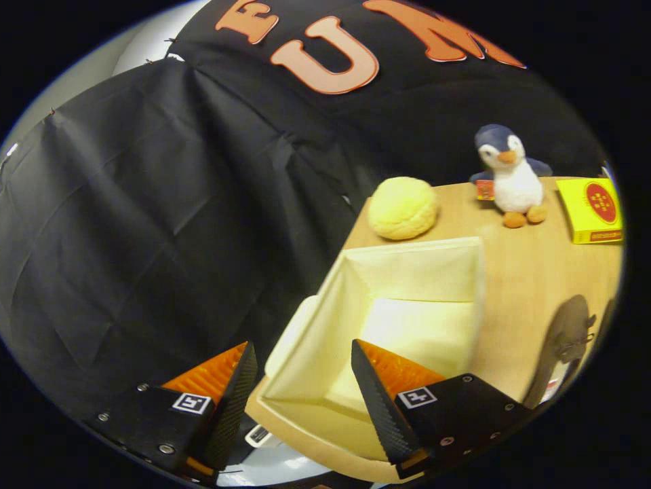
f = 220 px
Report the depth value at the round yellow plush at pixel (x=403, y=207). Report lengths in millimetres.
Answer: 428 millimetres
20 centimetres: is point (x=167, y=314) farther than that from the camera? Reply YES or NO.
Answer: YES
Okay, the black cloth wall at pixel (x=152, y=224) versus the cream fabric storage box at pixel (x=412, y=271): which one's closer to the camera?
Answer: the cream fabric storage box
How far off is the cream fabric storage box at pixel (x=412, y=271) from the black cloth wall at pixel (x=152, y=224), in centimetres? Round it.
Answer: 67 centimetres
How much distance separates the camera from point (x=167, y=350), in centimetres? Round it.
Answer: 47 centimetres
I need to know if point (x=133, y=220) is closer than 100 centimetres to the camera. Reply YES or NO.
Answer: YES
